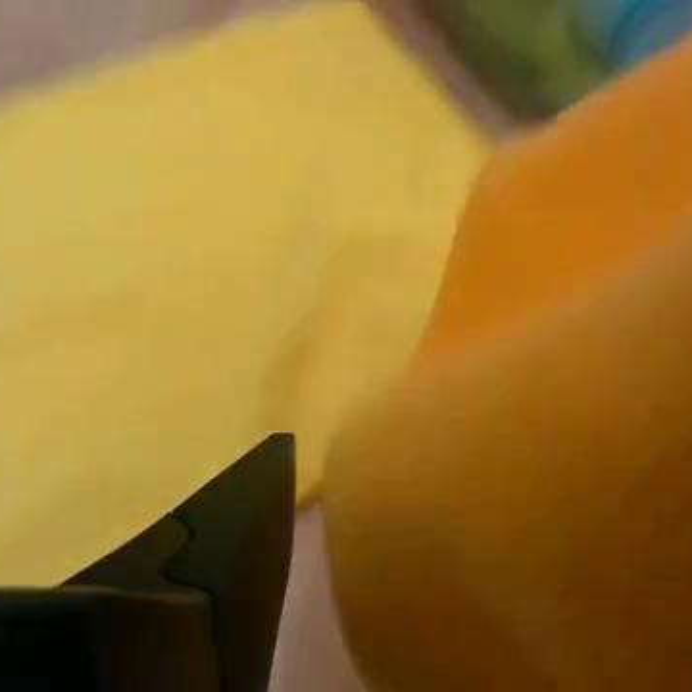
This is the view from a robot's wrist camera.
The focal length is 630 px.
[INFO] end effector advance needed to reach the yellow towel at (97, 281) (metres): 0.115
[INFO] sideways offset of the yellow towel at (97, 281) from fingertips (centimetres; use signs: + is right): -9.5
